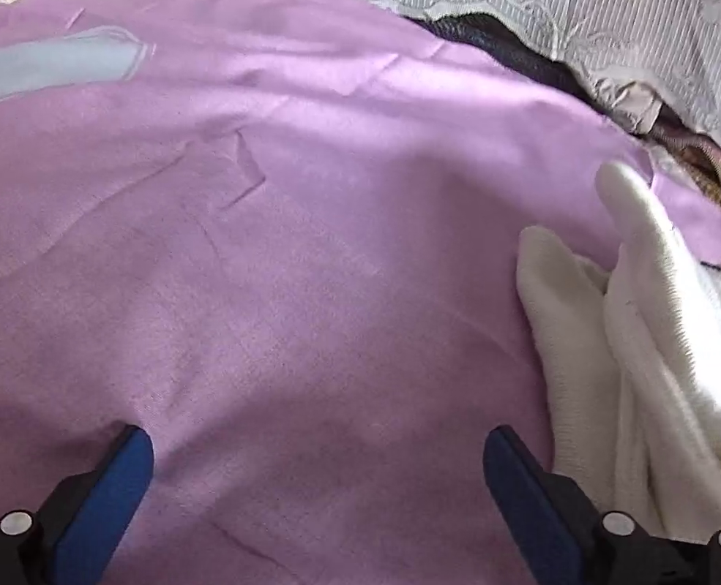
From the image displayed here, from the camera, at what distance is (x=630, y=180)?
0.581ft

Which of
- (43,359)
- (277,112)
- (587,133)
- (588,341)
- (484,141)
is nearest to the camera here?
(43,359)

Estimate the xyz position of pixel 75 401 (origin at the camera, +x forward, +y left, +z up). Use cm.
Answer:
(10.4, 7.8, -3.0)

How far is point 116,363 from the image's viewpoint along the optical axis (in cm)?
11.6

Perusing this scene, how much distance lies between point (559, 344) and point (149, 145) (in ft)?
0.661

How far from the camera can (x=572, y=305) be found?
0.190 m

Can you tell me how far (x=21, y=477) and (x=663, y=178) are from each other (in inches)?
19.22

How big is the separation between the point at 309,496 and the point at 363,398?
0.124 feet

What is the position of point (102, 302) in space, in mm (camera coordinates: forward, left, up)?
(127, 82, -3)

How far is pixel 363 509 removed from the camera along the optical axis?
4.72 inches

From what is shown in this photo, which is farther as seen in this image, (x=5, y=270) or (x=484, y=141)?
(x=484, y=141)

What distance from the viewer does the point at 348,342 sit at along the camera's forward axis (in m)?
0.154

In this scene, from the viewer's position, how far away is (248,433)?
0.393ft

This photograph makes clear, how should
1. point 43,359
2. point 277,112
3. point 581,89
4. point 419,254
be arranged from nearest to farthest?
point 43,359 < point 419,254 < point 277,112 < point 581,89

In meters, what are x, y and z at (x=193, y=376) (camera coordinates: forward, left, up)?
(0.123, 0.049, -0.025)

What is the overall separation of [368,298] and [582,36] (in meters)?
0.496

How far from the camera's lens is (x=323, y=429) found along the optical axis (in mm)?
131

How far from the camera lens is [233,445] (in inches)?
4.56

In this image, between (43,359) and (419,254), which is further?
(419,254)

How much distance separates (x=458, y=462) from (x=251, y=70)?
25.3cm

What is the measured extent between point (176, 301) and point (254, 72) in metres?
0.188

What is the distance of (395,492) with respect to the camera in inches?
5.00
